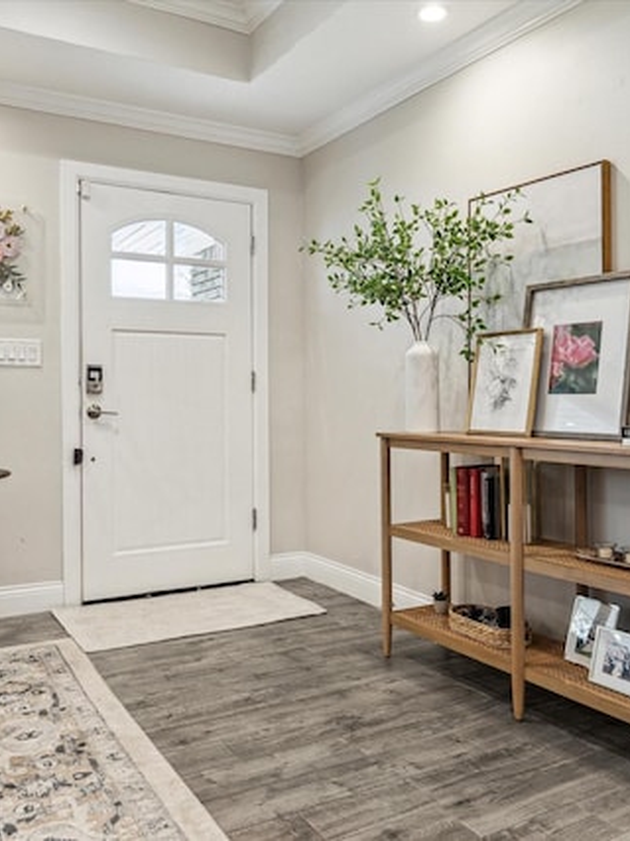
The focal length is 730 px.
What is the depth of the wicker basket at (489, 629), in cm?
262.7
